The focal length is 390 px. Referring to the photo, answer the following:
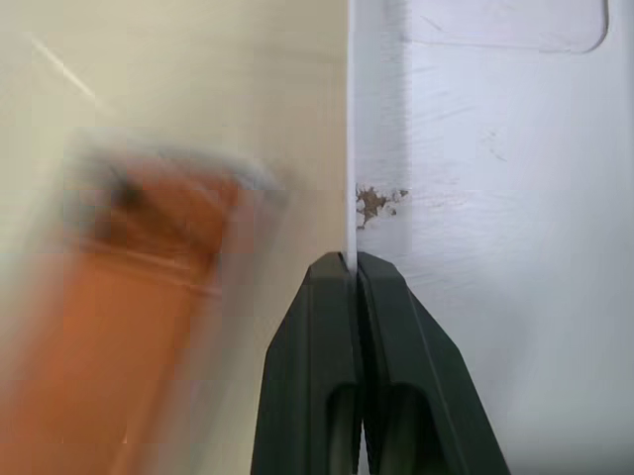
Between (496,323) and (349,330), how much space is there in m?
0.063

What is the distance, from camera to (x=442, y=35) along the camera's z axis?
133 millimetres

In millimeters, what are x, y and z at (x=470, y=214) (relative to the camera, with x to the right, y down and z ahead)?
(48, -7, 117)

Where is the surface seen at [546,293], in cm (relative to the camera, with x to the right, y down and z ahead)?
(6.7, 1.6, 11.1)

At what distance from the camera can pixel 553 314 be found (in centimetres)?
10.9

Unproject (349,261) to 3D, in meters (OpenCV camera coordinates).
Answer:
(0.008, 0.005, 0.086)

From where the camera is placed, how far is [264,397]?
0.061 meters

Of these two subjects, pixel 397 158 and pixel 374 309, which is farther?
pixel 397 158

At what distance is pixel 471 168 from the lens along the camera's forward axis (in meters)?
0.122

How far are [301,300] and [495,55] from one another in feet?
0.379

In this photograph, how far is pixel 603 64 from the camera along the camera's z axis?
0.441ft

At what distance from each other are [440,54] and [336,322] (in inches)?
4.22

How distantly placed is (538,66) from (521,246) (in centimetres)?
6.6

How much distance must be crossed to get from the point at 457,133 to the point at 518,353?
6.9cm

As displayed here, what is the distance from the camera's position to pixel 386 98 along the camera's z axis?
126mm

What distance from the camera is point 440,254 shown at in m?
0.114

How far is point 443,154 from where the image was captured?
0.405 feet

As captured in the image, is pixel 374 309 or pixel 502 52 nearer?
pixel 374 309

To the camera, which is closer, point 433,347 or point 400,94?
point 433,347

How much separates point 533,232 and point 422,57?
0.067 metres

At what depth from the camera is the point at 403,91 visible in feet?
0.417
